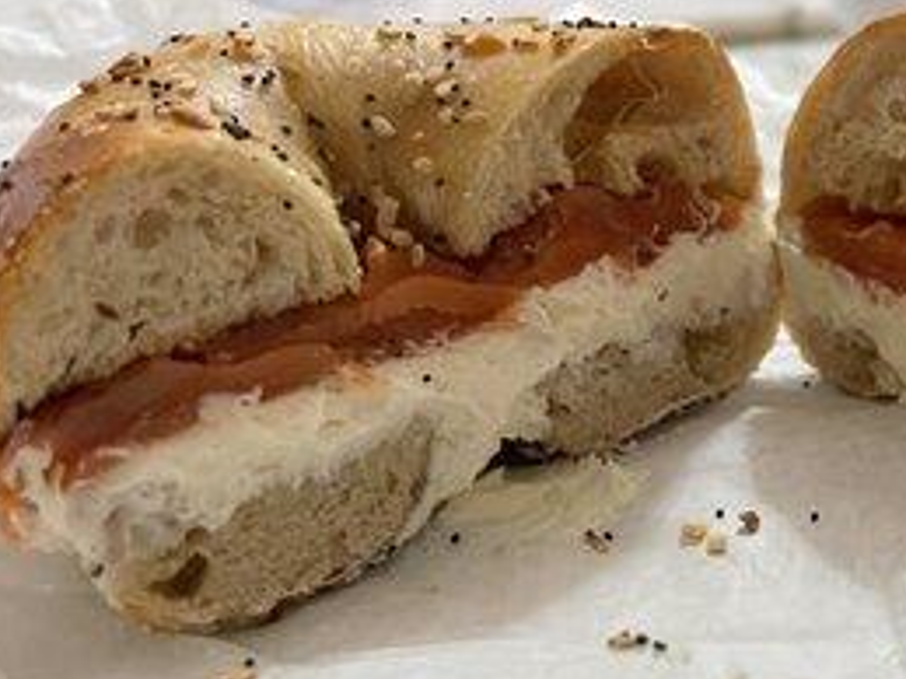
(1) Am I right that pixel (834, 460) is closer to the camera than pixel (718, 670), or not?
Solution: No.
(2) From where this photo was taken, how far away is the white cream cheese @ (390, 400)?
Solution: 29.8 cm.
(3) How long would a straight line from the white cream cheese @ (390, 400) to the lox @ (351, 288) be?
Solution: 1.5 cm.
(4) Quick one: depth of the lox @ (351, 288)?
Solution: 29.4 cm.
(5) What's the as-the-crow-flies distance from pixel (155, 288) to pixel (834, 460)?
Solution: 9.6 cm.
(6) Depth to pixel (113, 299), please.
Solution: 27.6 cm.
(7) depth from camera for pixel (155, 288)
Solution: 27.9 cm.
